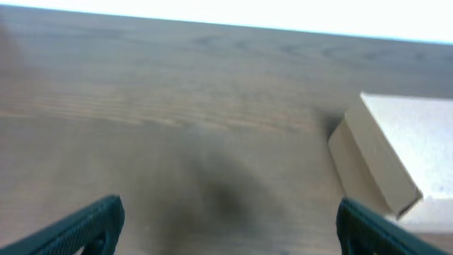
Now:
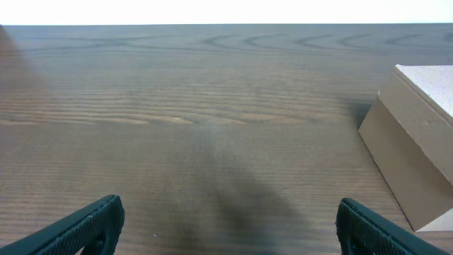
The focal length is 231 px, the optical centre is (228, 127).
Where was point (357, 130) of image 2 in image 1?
[327, 142]
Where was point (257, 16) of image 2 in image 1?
[249, 19]
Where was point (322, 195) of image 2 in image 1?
[290, 199]
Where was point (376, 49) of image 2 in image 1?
[355, 62]
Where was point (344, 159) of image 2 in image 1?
[312, 167]
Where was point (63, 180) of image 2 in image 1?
[64, 175]
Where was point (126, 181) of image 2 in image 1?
[122, 178]
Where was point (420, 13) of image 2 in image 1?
[398, 31]
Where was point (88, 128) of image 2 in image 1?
[85, 125]
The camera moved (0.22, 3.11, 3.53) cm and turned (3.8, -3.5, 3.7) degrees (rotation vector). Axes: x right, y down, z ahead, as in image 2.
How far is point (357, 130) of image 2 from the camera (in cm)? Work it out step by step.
In image 1: (327, 142)
Lens distortion: small
Without the rotation = (327, 142) rotated by (-3.8, 3.5, -3.7) degrees = (346, 151)
Shift in y = 151 - 130 = 21 px
Pixels from centre = 151 - 127 = 24 px
Depth = (focal length · move down - pixels from centre · move ahead) / shift = (231 · 3.11 - 24 · 3.53) / 21 = (718.41 - 84.72) / 21 = 633.69 / 21 = 30.2 cm
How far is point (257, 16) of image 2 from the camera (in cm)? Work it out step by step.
In image 1: (249, 19)
Lens distortion: small
Without the rotation = (249, 19) rotated by (-3.8, 3.5, -3.7) degrees = (256, 35)
Shift in y = 35 - 16 = 19 px
Pixels from centre = 35 - 127 = -92 px
Depth = (focal length · move down - pixels from centre · move ahead) / shift = (231 · 3.11 - (-92) · 3.53) / 19 = (718.41 - (-324.76)) / 19 = 1043.17 / 19 = 54.9 cm
